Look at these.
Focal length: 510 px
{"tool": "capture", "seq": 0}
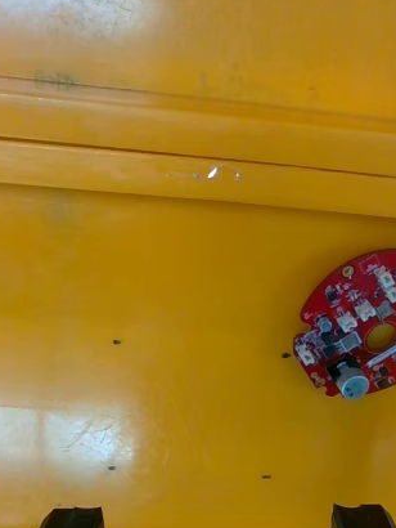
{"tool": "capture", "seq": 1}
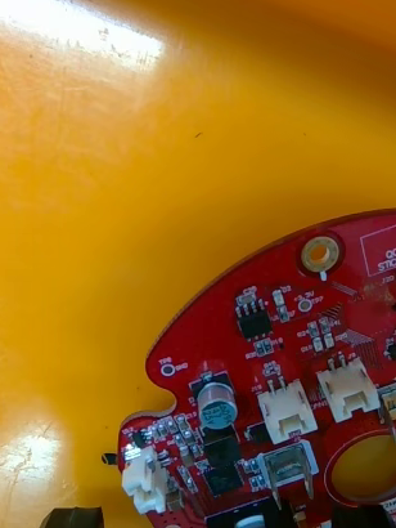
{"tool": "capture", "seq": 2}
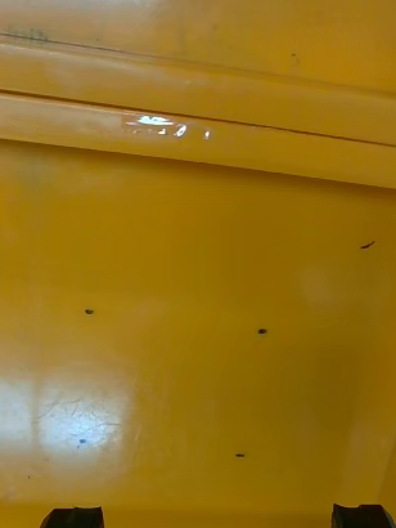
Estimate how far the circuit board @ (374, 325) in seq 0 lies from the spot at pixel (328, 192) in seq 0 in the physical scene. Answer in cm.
The actual distance between the spot at pixel (328, 192) in seq 0 and the circuit board @ (374, 325) in seq 0 is close to 10.9 cm.
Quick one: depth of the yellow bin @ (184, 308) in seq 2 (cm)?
The distance from the camera to the yellow bin @ (184, 308) in seq 2 is 27.3 cm.
